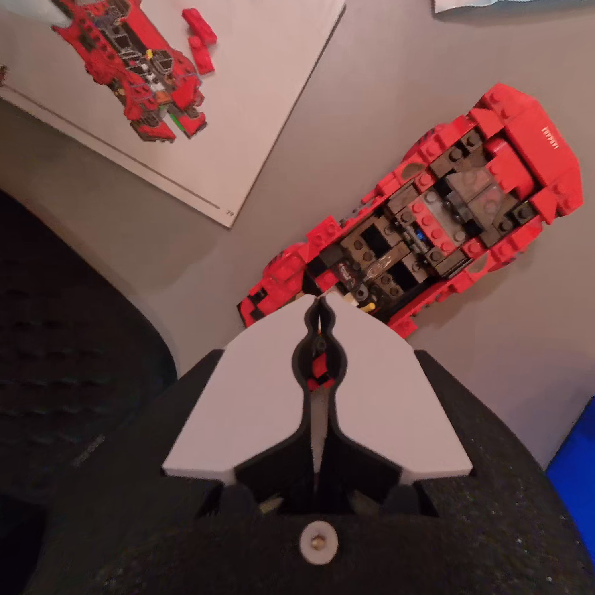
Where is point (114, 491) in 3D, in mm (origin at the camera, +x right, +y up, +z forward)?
(-34, -37, 61)

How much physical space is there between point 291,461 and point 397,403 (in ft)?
0.091

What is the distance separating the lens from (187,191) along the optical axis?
18.3 cm

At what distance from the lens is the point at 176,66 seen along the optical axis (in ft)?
0.592

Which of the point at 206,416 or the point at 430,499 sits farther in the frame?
the point at 206,416

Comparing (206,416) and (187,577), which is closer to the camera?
(187,577)

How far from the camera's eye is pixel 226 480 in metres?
0.062

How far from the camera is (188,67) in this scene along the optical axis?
0.180 meters

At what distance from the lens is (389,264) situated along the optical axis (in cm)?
16.5

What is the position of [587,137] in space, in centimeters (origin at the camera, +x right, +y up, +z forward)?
(15.2, 8.3, 16.2)

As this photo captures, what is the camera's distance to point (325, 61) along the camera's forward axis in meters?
0.174

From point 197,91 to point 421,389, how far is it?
18.3 centimetres

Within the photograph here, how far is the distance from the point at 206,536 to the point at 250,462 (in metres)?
0.016

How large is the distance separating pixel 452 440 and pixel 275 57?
193mm

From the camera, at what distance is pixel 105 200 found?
7.41 inches

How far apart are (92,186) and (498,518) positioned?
8.69 inches

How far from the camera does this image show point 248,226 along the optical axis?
0.182 meters

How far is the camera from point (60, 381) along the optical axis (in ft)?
0.580

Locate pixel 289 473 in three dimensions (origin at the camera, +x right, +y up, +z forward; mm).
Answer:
(-2, -40, 70)

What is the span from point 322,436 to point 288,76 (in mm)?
196
